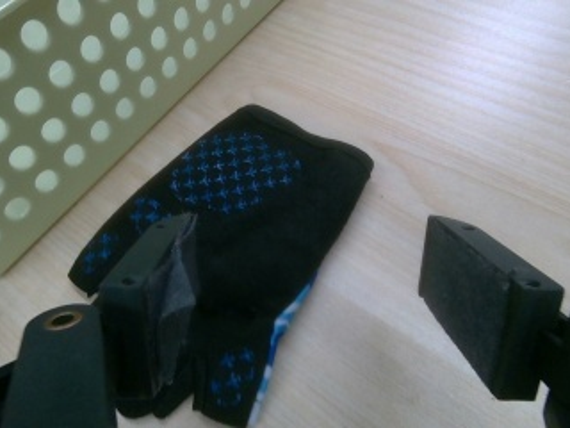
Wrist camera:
Where along the depth axis is the glove seen at (x=253, y=197), counting from the camera, in mm? Just the number. -> 155
Where along the depth axis is the spot at (x=177, y=43), counting from the camera, in mm? Just the number. -> 175
Where along the depth axis is the perforated basket seen at (x=31, y=115), counting from the camera, in mm? Just the number. -> 133
